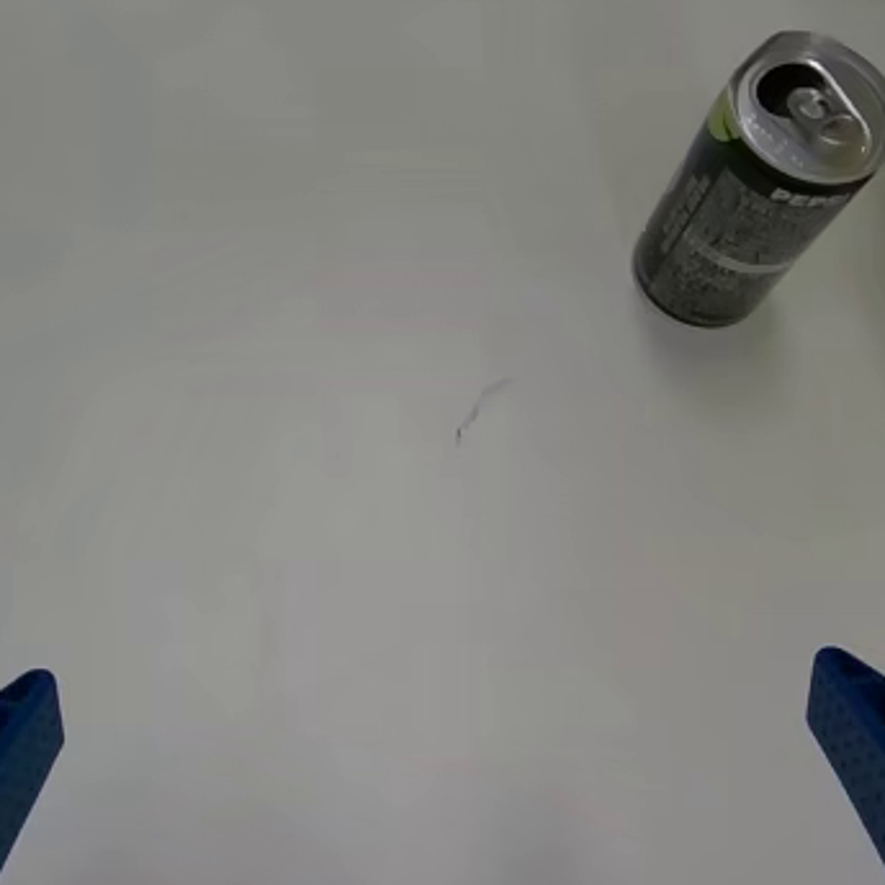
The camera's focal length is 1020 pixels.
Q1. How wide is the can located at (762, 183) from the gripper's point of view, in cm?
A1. 5 cm

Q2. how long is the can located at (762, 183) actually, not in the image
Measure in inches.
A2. 4 in

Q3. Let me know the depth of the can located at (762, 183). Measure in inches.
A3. 11 in

